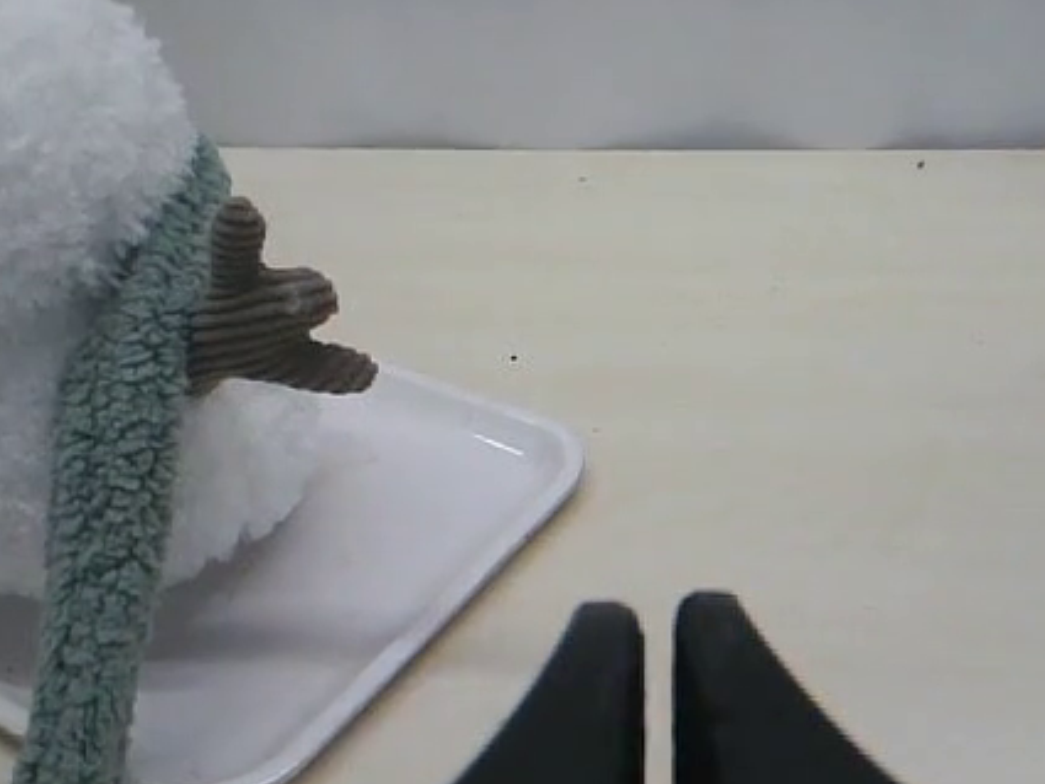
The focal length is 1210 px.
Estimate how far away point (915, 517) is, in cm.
42.3
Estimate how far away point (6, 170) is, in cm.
29.0
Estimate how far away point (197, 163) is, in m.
0.34
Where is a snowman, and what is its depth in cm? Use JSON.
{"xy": [30, 192], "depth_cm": 29.4}
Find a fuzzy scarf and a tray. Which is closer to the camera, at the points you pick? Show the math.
Fuzzy scarf: at (124, 384), depth ≈ 30.4 cm
Tray: at (281, 642), depth ≈ 37.4 cm
Depths: 30.4 < 37.4
Closer to the camera: fuzzy scarf
